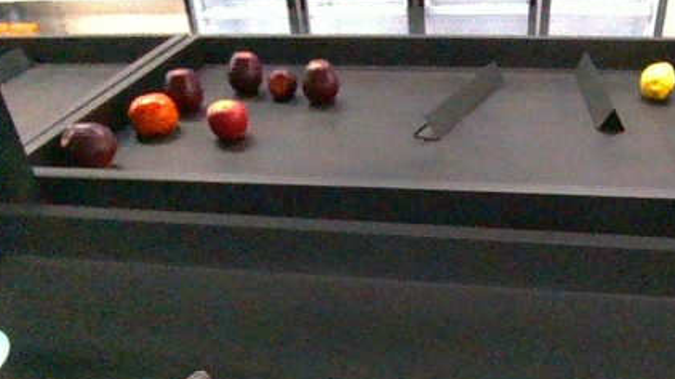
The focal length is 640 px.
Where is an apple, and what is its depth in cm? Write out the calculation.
Position in the image: (226, 114)
Endpoints: (227, 99), (227, 141)
Size in the image = 141 - 99 = 42 px
Real size ≈ 7.9 cm
Depth = focal length * real size / size in the image = 640 * 7.9 / 42 = 120.4 cm
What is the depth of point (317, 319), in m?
0.758
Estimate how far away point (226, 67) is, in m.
1.553
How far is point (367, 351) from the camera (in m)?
0.710
